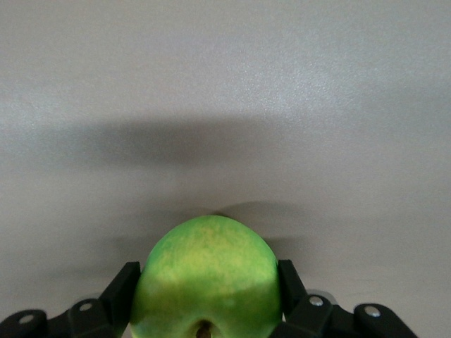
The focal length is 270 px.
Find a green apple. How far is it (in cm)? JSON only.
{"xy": [208, 282], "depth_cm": 12.1}
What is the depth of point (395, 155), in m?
0.164
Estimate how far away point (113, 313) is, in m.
0.115
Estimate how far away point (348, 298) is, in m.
0.183
